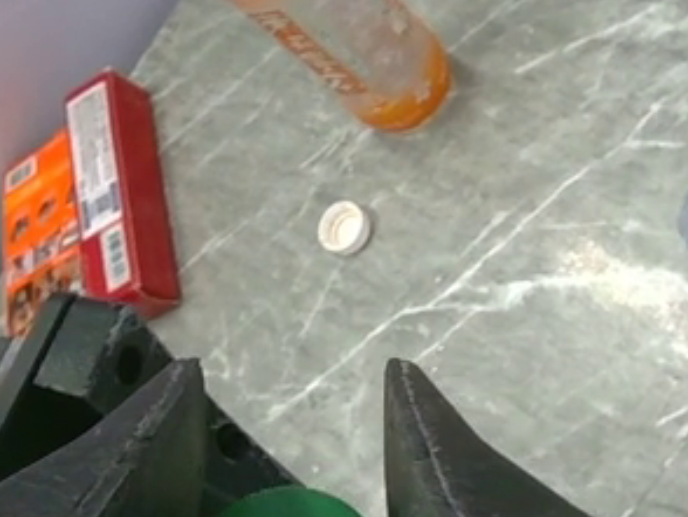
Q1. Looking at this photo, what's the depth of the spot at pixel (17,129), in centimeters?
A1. 72.5 centimeters

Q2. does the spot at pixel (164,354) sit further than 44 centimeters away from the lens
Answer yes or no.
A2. No

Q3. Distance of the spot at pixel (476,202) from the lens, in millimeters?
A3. 511 millimeters

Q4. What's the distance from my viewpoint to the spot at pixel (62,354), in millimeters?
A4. 169 millimeters

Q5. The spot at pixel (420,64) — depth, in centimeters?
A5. 51.1 centimeters

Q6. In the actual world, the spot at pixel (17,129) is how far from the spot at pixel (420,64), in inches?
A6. 14.5 inches

